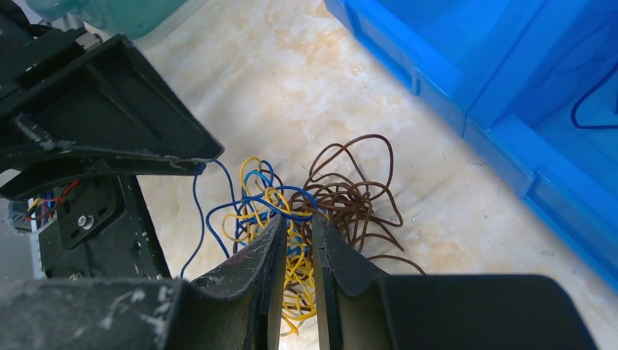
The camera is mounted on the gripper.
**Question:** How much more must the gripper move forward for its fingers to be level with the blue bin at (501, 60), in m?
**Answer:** 0.04 meters

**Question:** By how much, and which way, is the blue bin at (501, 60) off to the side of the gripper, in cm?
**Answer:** right by 8 centimeters

